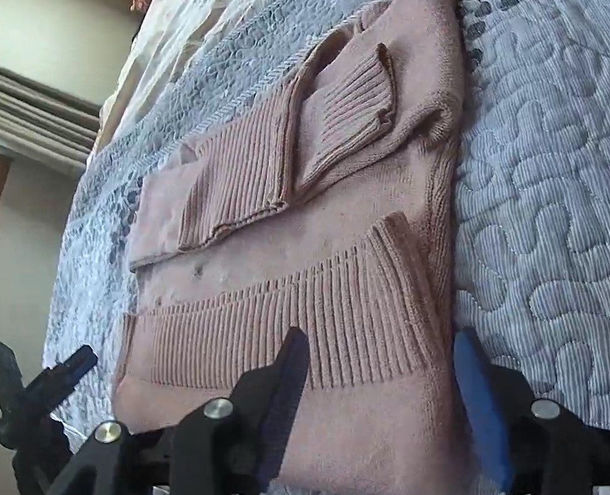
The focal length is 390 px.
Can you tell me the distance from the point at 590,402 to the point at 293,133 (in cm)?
29.8

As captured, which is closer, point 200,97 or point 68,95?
point 200,97

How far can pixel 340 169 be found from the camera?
0.278 m

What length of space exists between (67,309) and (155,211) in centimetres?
50.2

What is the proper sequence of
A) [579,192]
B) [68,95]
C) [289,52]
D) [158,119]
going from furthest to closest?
[68,95]
[158,119]
[289,52]
[579,192]

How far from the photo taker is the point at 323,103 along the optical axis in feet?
1.023

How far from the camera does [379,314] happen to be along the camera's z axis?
0.669 feet

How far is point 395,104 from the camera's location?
244 millimetres

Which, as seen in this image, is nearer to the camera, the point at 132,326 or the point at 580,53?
the point at 580,53

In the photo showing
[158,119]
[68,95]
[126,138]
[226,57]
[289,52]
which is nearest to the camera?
[289,52]

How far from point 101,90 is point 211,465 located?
1870 millimetres

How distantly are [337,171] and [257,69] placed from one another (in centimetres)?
30.1

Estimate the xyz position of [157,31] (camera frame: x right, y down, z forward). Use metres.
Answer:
(-0.445, -0.591, 0.900)

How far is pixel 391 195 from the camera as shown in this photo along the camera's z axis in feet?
0.768

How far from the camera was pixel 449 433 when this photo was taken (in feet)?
0.527

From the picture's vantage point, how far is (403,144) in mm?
239

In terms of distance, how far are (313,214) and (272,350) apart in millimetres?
107

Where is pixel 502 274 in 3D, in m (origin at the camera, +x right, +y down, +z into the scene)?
(0.094, 0.014, 0.166)

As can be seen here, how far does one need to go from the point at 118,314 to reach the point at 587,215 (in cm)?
58.9

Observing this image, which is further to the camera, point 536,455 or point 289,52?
point 289,52

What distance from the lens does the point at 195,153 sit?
51.3 cm

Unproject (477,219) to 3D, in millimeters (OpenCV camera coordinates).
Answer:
(89, -15, 184)

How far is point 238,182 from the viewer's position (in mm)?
364
